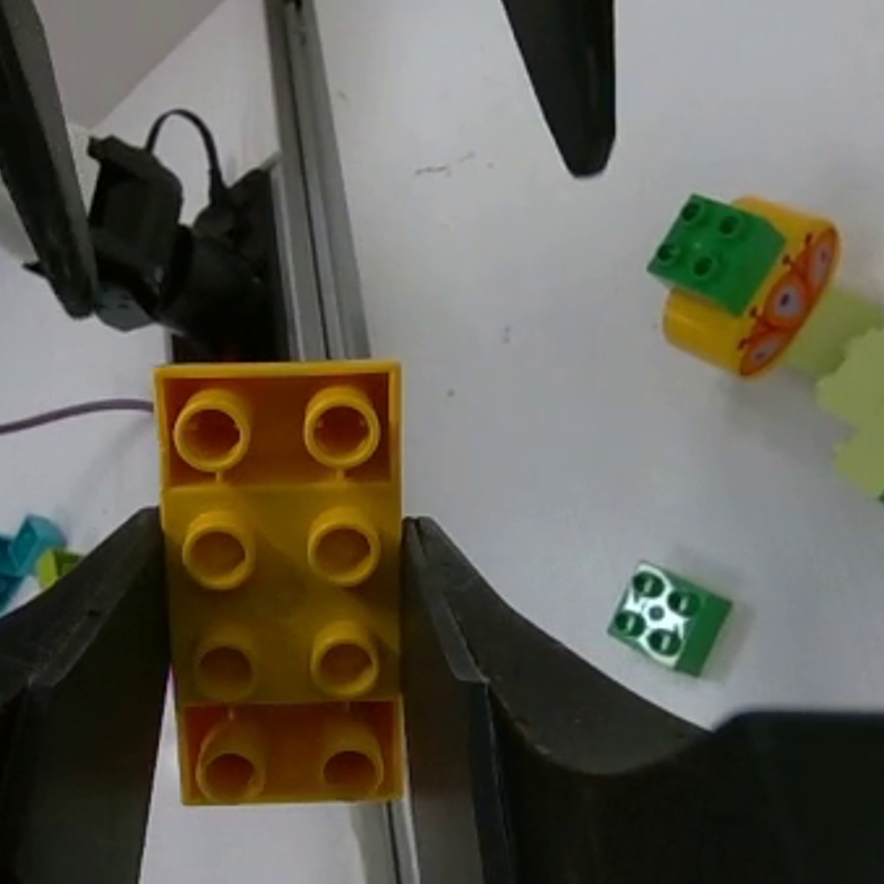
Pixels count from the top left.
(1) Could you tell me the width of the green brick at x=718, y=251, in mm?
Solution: The real width of the green brick at x=718, y=251 is roughly 35 mm.
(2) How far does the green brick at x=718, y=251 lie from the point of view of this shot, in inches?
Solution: The z-distance from the camera to the green brick at x=718, y=251 is 13.5 in.
